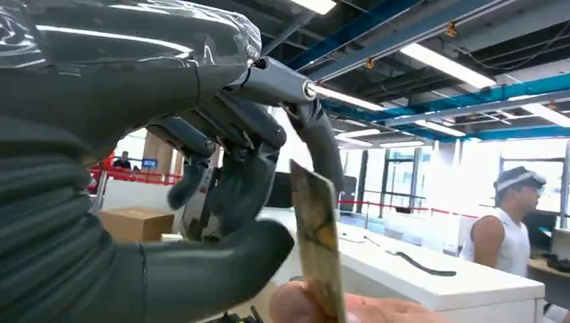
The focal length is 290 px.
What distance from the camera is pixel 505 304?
1.035 feet

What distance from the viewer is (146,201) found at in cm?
137.4

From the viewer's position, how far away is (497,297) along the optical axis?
30.8cm

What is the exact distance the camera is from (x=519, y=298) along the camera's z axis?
1.068 feet
